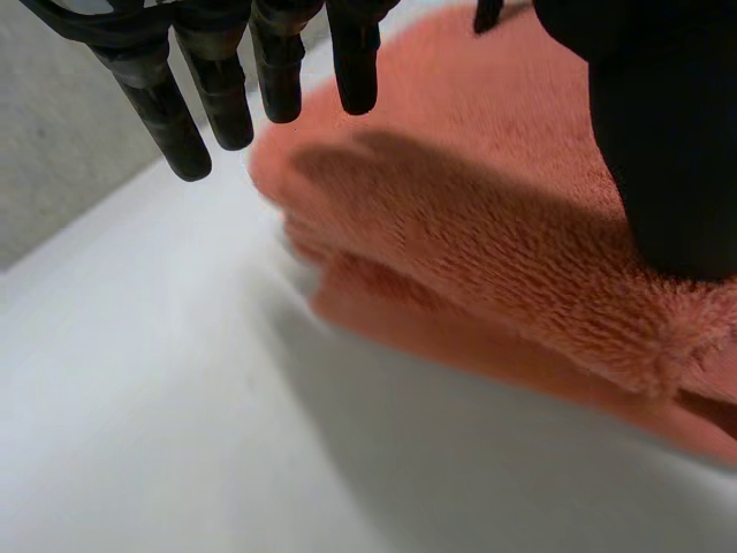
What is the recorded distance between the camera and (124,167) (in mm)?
593

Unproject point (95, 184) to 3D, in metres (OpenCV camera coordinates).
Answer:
(-0.357, -0.124, 0.583)

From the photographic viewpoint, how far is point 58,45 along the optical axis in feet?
1.68

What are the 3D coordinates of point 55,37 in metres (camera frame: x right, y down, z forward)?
(-0.358, -0.277, 0.511)

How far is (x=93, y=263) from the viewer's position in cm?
40.5

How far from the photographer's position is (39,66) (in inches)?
20.17

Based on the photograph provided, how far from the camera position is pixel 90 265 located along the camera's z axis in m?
0.41

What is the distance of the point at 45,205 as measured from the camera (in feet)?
1.86

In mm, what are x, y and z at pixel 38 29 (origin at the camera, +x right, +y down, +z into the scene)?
(-369, -280, 500)

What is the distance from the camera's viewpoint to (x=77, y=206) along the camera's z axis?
0.58 metres

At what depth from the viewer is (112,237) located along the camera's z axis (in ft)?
1.43

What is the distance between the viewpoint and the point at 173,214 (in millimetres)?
399
